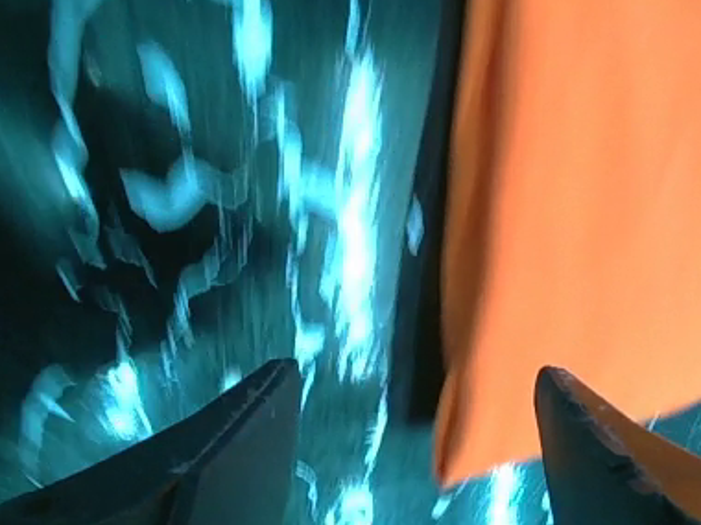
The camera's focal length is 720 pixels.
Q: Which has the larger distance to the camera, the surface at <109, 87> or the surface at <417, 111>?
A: The surface at <417, 111> is the more distant one.
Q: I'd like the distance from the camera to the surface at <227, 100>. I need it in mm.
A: The depth is 150mm.
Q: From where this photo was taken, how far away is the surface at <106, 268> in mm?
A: Depth: 148mm.
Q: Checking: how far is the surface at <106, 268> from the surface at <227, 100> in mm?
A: My estimate is 41mm.
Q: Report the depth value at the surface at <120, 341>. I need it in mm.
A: Roughly 154mm.
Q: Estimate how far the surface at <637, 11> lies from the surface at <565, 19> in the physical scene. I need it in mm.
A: 24mm
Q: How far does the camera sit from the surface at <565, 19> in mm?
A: Roughly 167mm.
